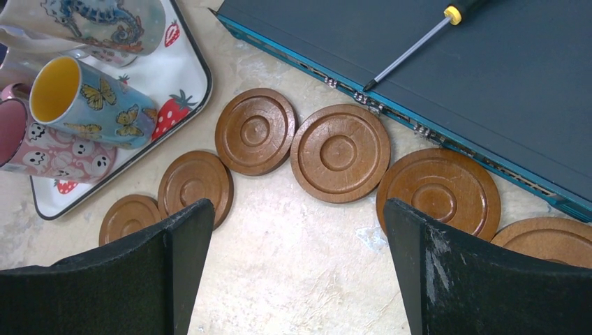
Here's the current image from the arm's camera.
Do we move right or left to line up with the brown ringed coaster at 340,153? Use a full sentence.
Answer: The lateral correction needed for the brown ringed coaster at 340,153 is to the right.
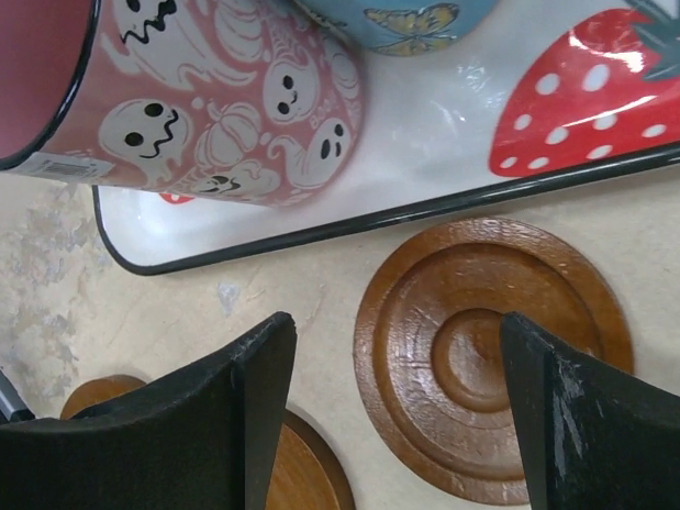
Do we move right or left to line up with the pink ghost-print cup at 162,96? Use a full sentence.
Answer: The lateral correction needed for the pink ghost-print cup at 162,96 is to the left.
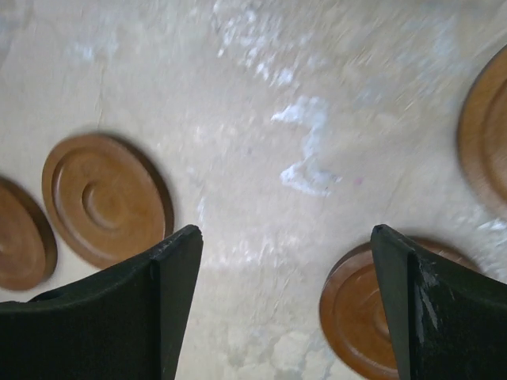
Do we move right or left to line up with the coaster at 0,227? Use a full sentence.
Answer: The lateral correction needed for the coaster at 0,227 is to the left.
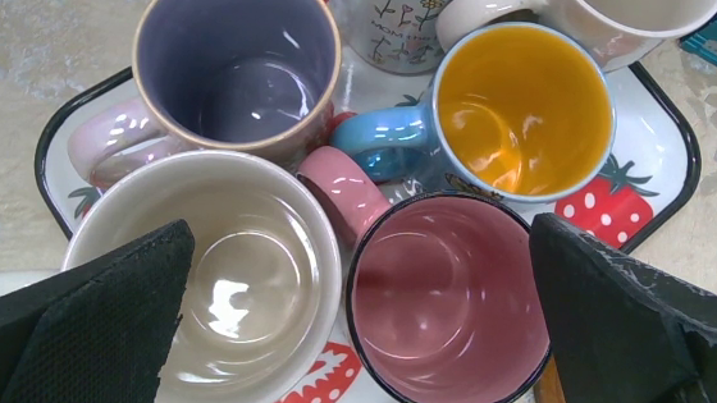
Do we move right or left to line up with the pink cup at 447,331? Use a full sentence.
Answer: The lateral correction needed for the pink cup at 447,331 is to the right.
